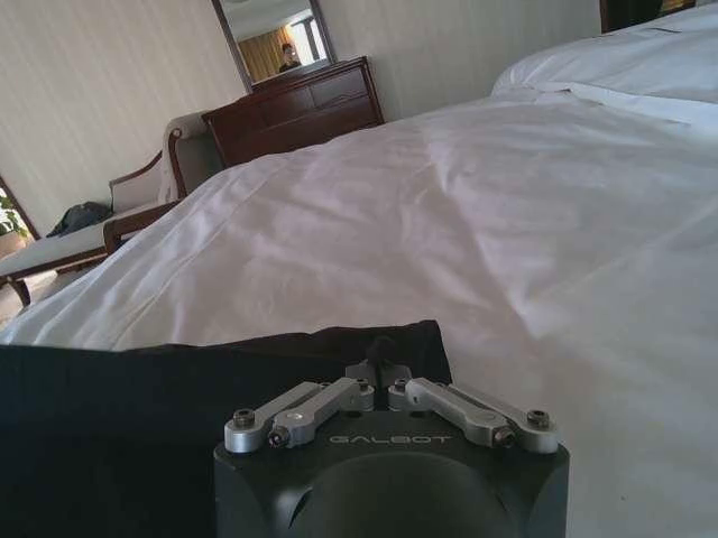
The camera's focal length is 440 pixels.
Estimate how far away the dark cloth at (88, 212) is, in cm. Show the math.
Actual span: about 43.6 cm
Edge pixels: (55, 225), (108, 206)
Span in pixels = sqrt((108 - 55)^2 + (225 - 206)^2) = 56 px
Depth = focal length * actual span / span in pixels = 440 * 43.6 / 56 = 342.6 cm
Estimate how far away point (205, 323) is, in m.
0.456
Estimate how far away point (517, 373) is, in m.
0.265
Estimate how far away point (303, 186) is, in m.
0.896
